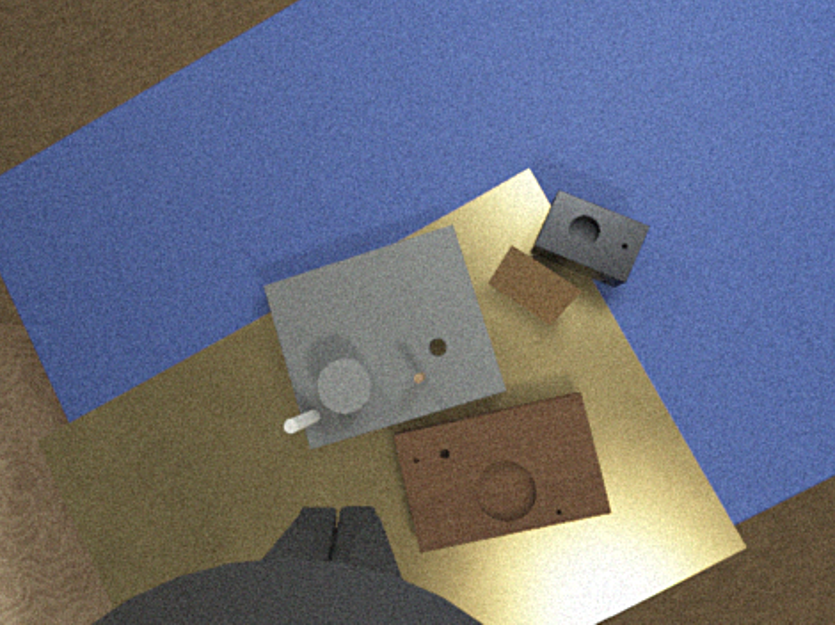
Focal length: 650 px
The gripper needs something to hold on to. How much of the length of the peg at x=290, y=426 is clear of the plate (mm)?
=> Approx. 67 mm
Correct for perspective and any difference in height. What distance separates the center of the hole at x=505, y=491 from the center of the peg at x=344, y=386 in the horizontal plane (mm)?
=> Approx. 144 mm
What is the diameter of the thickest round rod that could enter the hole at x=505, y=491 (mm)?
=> Approx. 45 mm
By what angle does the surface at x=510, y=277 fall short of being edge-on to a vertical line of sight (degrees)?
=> Approx. 26 deg
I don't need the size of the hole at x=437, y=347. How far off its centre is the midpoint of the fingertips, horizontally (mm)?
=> Approx. 43 mm
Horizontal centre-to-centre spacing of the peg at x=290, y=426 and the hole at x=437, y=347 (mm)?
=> Approx. 112 mm
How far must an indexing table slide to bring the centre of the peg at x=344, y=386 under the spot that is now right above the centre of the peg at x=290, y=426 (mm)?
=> Approx. 38 mm
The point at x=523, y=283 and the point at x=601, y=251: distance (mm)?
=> Approx. 61 mm
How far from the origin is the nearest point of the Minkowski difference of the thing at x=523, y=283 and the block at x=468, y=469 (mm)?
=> Approx. 55 mm
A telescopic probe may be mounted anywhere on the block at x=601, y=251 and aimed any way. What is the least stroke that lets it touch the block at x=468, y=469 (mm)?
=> Approx. 87 mm
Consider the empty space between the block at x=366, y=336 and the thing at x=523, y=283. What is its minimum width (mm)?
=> Approx. 13 mm
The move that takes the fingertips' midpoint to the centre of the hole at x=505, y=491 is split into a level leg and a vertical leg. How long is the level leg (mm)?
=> Approx. 86 mm
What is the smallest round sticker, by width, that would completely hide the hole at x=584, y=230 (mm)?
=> Approx. 23 mm
